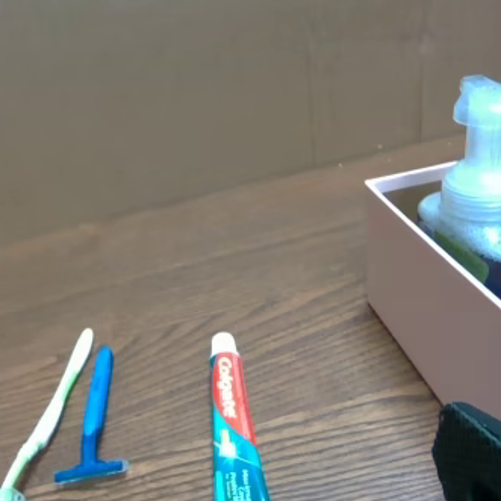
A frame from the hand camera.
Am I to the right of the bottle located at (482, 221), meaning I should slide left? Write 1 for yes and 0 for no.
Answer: 0
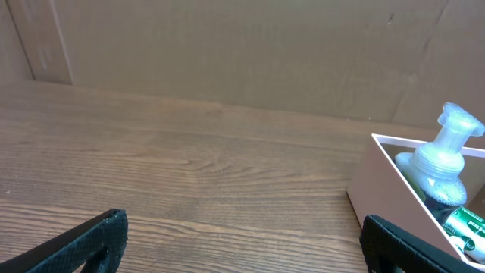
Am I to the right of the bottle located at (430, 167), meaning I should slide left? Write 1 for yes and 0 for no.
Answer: 0
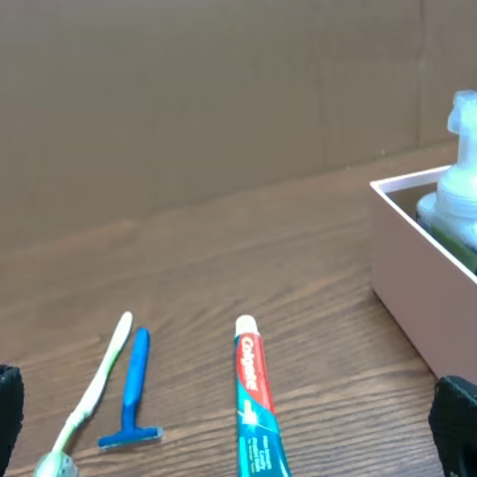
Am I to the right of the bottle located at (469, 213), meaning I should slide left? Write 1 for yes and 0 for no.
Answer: 0
